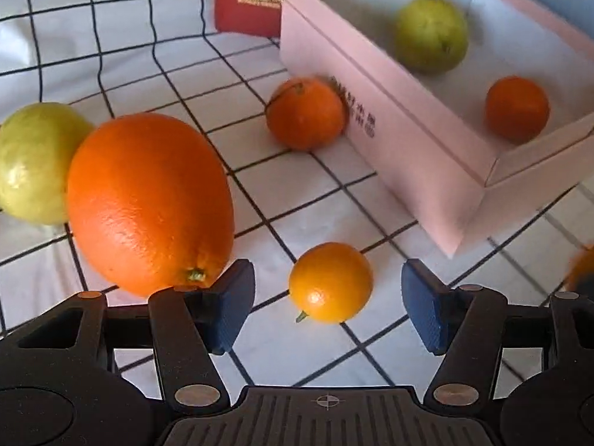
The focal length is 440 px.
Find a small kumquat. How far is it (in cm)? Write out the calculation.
Pixel: (331, 282)
Opposite edges: (299, 308), (365, 256)
Apparent span = √((365 - 299)² + (308 - 256)²) = 84 px
Real span ≈ 3.3 cm
Distance from the camera = focal length · real span / apparent span = 440 · 3.3 / 84 = 17.3 cm
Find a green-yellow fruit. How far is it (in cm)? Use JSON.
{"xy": [31, 171], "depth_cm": 16.1}
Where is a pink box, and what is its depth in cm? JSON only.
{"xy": [472, 174], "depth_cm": 18.1}
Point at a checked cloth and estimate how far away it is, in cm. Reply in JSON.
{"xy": [31, 9], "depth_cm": 23.7}
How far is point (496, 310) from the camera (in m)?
0.087
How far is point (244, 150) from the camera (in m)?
0.253
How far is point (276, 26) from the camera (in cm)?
34.5
